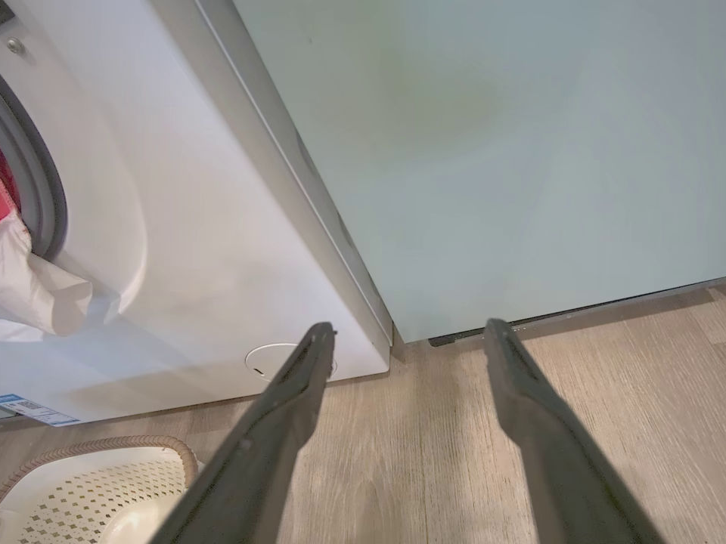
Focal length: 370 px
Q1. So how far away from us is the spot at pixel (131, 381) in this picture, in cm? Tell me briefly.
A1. Maybe 51.9cm.

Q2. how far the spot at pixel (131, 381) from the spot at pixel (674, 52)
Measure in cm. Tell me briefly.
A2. roughly 65.7cm

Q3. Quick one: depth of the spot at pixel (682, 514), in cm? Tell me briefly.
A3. The depth is 30.5cm.

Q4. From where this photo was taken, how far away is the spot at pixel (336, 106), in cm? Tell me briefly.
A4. Depth: 23.6cm.

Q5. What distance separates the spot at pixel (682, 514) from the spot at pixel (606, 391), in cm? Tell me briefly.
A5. Roughly 13.3cm.

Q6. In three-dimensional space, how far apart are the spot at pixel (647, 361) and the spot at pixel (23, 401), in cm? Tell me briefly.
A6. approx 87.5cm

